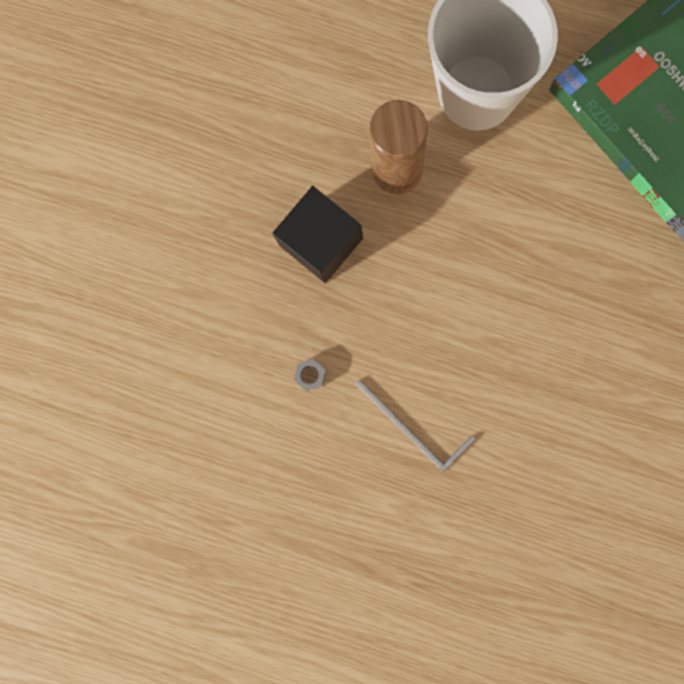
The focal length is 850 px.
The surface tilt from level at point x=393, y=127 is 0°.
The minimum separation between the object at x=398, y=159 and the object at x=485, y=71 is 23mm.
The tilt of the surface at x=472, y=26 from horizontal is 82°.
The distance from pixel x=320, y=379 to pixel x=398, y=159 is 156mm.
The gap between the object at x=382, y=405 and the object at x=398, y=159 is 131mm.
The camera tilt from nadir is 6°.
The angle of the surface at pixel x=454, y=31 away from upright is 8°.
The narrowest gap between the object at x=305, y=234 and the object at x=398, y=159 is 35mm.
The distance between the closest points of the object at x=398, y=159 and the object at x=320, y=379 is 127mm.
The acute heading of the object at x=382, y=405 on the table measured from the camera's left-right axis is 45°.
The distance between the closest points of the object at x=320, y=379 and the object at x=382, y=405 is 21mm.
